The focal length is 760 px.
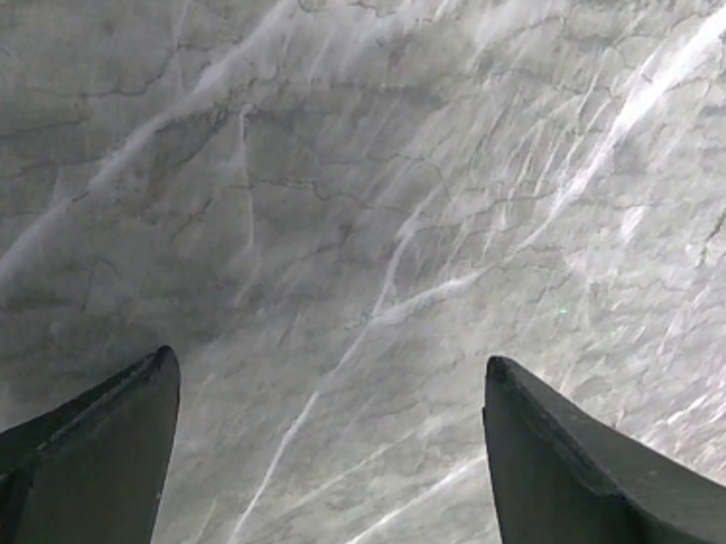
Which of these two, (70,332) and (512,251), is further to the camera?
(512,251)

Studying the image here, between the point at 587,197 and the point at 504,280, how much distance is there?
29 millimetres

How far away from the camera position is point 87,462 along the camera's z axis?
0.10 metres

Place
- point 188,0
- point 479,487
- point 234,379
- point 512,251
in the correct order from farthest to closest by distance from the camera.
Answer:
point 479,487
point 512,251
point 234,379
point 188,0

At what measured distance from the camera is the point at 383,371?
0.601ft

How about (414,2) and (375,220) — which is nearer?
(414,2)

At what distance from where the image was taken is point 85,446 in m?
0.10

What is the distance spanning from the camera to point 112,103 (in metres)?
0.12

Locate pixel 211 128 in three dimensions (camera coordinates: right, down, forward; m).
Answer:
(-0.026, -0.025, 0.130)

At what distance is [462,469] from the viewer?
0.22 metres

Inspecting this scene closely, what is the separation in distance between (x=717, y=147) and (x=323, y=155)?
117 millimetres

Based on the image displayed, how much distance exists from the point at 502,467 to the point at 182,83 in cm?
8.4

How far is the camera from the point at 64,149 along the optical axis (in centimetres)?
12.1

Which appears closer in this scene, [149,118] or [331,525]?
[149,118]

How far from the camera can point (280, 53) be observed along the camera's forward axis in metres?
0.13

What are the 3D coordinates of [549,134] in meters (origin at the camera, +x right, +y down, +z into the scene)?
(0.042, -0.031, 0.169)

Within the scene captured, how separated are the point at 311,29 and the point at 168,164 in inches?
1.33

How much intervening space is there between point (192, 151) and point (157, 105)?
0.034 ft

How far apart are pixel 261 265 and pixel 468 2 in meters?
0.06

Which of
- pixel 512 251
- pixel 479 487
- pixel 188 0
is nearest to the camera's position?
pixel 188 0

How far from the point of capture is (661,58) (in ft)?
0.57

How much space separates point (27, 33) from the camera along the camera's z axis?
109 mm

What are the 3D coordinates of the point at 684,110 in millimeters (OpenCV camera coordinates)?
(79, -40, 187)
